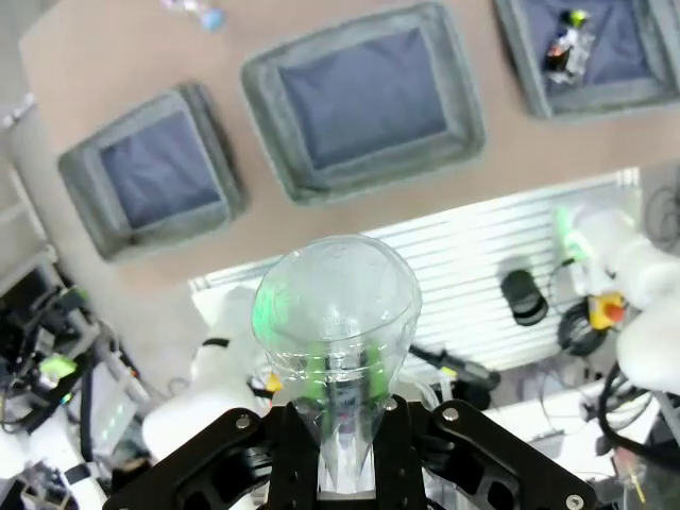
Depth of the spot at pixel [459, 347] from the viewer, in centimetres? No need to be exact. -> 90 cm.
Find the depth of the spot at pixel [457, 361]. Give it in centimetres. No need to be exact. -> 91 cm.
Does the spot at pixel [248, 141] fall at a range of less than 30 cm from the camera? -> No.
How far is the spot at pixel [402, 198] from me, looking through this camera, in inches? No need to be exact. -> 23 in.
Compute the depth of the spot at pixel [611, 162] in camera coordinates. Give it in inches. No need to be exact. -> 20 in.
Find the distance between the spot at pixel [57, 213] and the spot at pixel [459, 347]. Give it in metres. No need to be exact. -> 2.04 m.
